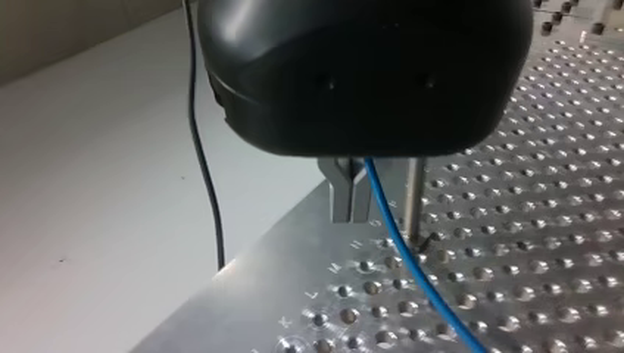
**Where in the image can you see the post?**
[415, 197]

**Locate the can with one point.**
no can visible

